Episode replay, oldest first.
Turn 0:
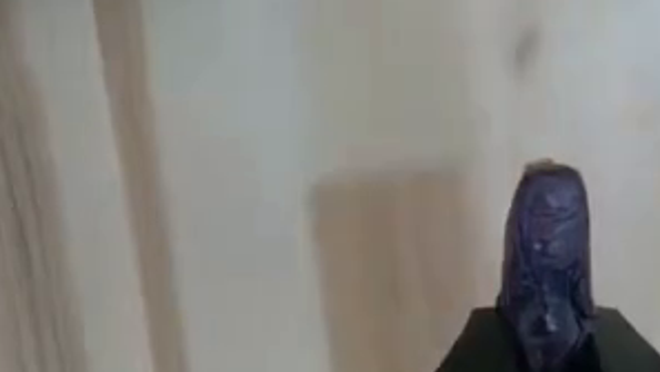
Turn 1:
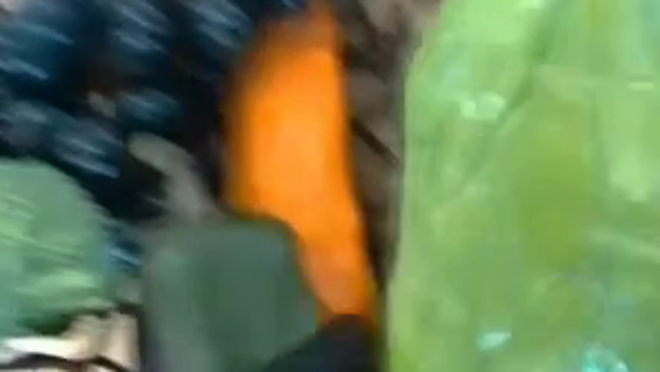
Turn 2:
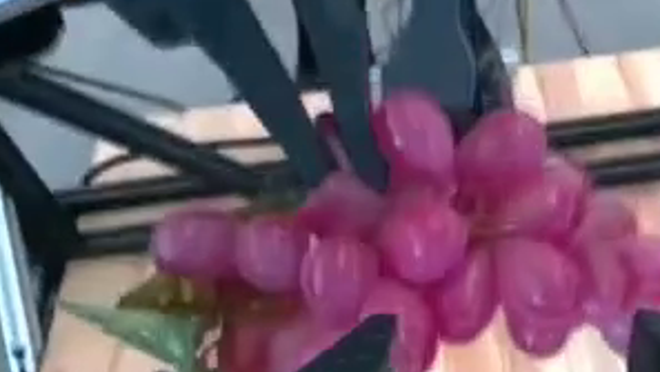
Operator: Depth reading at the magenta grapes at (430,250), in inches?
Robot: 6.2
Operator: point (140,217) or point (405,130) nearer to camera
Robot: point (405,130)
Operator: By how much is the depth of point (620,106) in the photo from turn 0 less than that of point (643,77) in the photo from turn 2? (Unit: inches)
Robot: 21.2
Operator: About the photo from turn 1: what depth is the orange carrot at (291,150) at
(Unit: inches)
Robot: 7.1
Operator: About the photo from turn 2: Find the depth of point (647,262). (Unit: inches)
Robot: 6.5
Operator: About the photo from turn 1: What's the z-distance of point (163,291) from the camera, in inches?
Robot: 6.4
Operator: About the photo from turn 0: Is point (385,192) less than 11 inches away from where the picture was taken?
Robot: Yep.
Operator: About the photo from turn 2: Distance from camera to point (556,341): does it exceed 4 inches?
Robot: Yep.
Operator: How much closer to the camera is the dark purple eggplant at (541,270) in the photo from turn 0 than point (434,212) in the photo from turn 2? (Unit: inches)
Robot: 2.9
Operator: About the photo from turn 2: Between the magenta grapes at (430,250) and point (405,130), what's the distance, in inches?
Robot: 1.2
